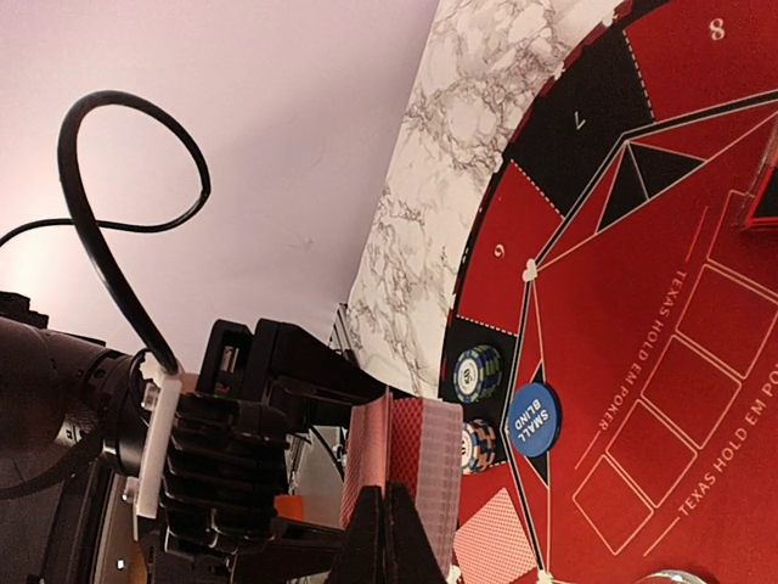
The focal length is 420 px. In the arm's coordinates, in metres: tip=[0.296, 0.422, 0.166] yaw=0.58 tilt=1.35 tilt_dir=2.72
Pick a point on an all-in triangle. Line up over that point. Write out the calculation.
All-in triangle: pixel (660, 167)
Where the gripper would land: (383, 501)
Offset right in the image ≈ 0.037 m
Offset up in the image ≈ 0.144 m
Image right, in the arm's axes = (cos(yaw), sin(yaw)) = (cos(0.58), sin(0.58)) = (0.836, 0.548)
Image up, in the arm's axes = (-sin(yaw), cos(yaw)) = (-0.548, 0.836)
Move = offset right × image right + offset up × image up = 0.037 × (0.836, 0.548) + 0.144 × (-0.548, 0.836) = (-0.048, 0.141) m
Goal = tip + move = (0.296, 0.422) + (-0.048, 0.141) = (0.248, 0.563) m
Length of the move = √((-0.048)² + 0.141²) = 0.149 m
Lined up to begin with (within 0.02 m)? 0.149 ≥ 0.02, so no
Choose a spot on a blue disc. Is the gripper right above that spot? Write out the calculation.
Blue disc: pixel (533, 414)
Where the gripper would land: (383, 501)
Offset right in the image ≈ -0.101 m, after correcting for the viewing angle (in raw pixels, the point is right of the landing spot)
Offset up in the image ≈ 0.051 m
Image right, in the arm's axes = (cos(yaw), sin(yaw)) = (cos(0.58), sin(0.58)) = (0.836, 0.548)
Image up, in the arm's axes = (-sin(yaw), cos(yaw)) = (-0.548, 0.836)
Move = offset right × image right + offset up × image up = -0.101 × (0.836, 0.548) + 0.051 × (-0.548, 0.836) = (-0.112, -0.013) m
Goal = tip + move = (0.296, 0.422) + (-0.112, -0.013) = (0.184, 0.409) m
Length of the move = √((-0.112)² + (-0.013)²) = 0.113 m
Lined up (within 0.02 m)? 0.113 ≥ 0.02, so no
